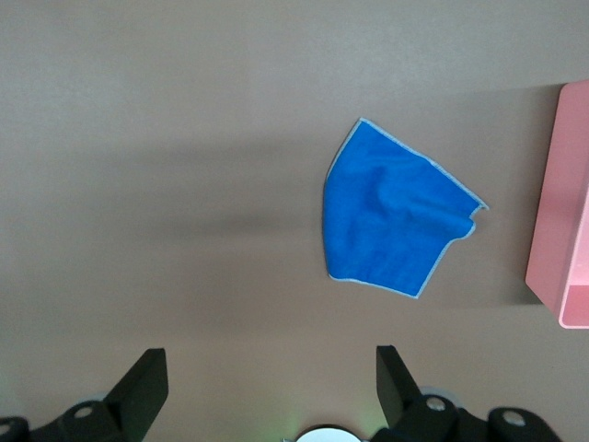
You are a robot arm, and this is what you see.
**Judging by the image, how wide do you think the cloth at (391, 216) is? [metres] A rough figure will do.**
0.22

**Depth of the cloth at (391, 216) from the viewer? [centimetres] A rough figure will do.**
53

